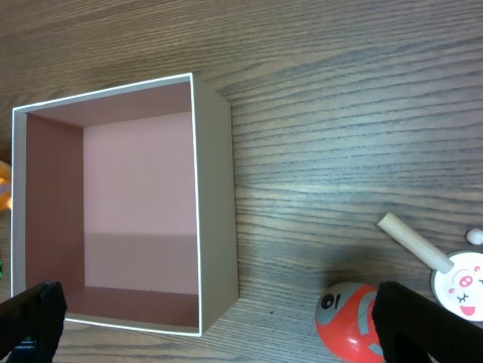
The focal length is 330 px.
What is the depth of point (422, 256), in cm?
24.8
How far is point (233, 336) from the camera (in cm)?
31.2
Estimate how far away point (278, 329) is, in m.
0.297
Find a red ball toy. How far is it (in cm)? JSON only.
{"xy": [345, 304], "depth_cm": 23.1}
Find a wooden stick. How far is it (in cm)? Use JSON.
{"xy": [394, 227], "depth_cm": 25.4}
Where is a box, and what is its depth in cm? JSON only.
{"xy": [124, 195], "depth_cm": 36.5}
